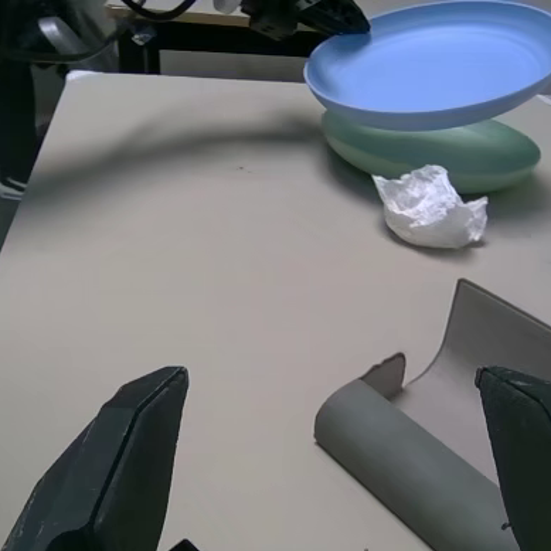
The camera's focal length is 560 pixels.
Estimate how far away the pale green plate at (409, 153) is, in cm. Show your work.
Actual size ≈ 16.9 cm
Edges: (333, 149), (538, 160)
Apparent size = sqrt((538 - 333)^2 + (160 - 149)^2) = 205 px
Distance = focal length * actual size / apparent size = 560 * 16.9 / 205 = 46.2 cm
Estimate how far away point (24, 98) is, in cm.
198.9
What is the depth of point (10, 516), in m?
0.197
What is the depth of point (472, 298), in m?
0.245
